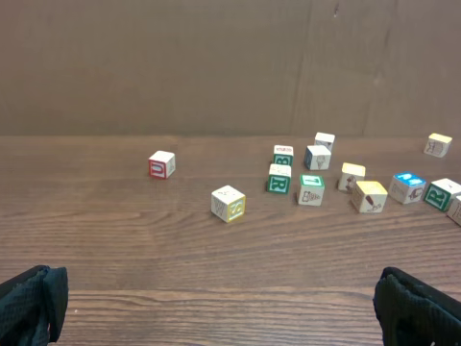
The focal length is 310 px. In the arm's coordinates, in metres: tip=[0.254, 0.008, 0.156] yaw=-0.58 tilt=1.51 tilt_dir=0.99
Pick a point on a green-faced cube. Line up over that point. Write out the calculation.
Green-faced cube: at (444, 190)
Spot straight below the gripper: below the image
Offset right in the image ≈ 0.308 m
Offset up in the image ≈ 0.273 m
Image right, in the arm's axes = (cos(yaw), sin(yaw)) = (cos(-0.58), sin(-0.58)) = (0.836, -0.548)
Image up, in the arm's axes = (-sin(yaw), cos(yaw)) = (0.548, 0.836)
Move = offset right × image right + offset up × image up = 0.308 × (0.836, -0.548) + 0.273 × (0.548, 0.836) = (0.407, 0.059) m
Goal = tip + move = (0.254, 0.008) + (0.407, 0.059) = (0.661, 0.067) m
Distance to move = √(0.407² + 0.059²) = 0.411 m
Lined up to begin with (within 0.02 m)? 0.411 ≥ 0.02, so no
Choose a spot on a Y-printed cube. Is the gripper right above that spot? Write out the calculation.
Y-printed cube: at (229, 200)
Spot straight below the gripper: below the image
Offset right in the image ≈ 0.026 m
Offset up in the image ≈ 0.247 m
Image right, in the arm's axes = (cos(yaw), sin(yaw)) = (cos(-0.58), sin(-0.58)) = (0.836, -0.548)
Image up, in the arm's axes = (-sin(yaw), cos(yaw)) = (0.548, 0.836)
Move = offset right × image right + offset up × image up = 0.026 × (0.836, -0.548) + 0.247 × (0.548, 0.836) = (0.157, 0.192) m
Goal = tip + move = (0.254, 0.008) + (0.157, 0.192) = (0.411, 0.200) m
Distance to move = √(0.157² + 0.192²) = 0.248 m
Lined up (within 0.02 m)? 0.248 ≥ 0.02, so no
